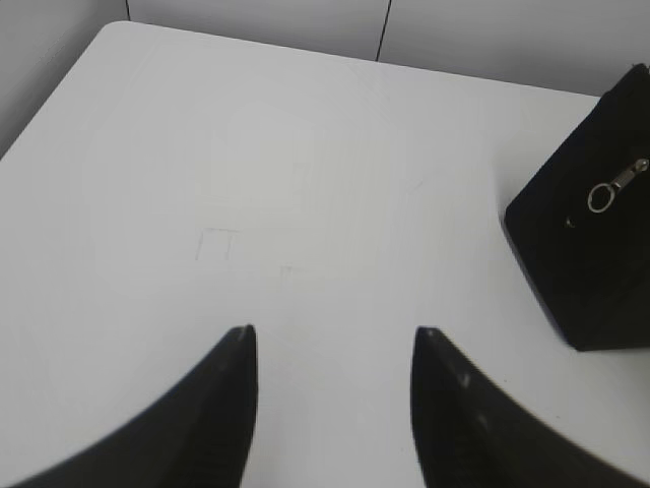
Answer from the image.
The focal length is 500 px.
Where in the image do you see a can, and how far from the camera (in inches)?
No can visible
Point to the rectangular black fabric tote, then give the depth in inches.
[579, 239], 14.7 inches
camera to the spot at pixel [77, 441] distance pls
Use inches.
About 11.5 inches
